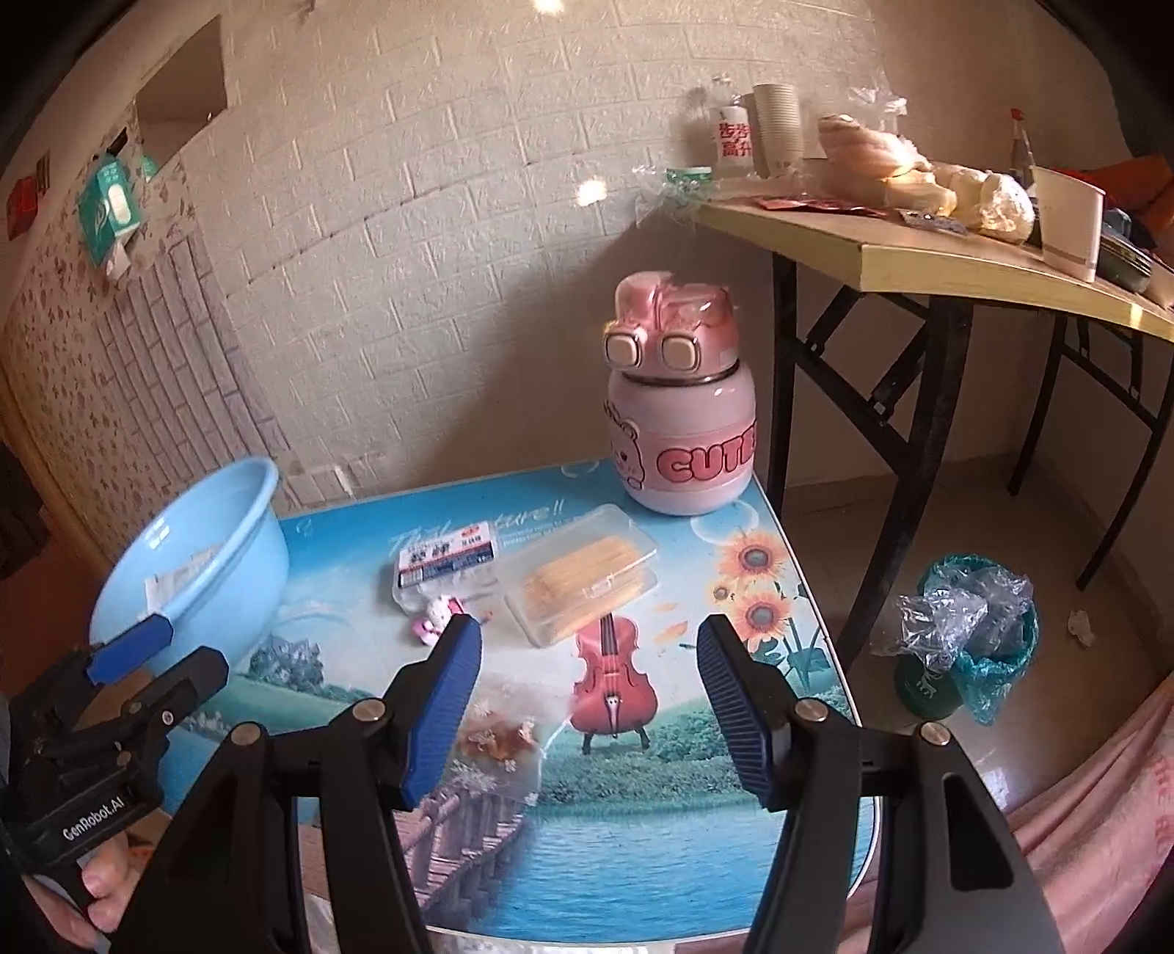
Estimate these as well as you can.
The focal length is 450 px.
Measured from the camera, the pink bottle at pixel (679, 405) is 26.3 centimeters away.
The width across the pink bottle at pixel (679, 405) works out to 9.6 centimeters.
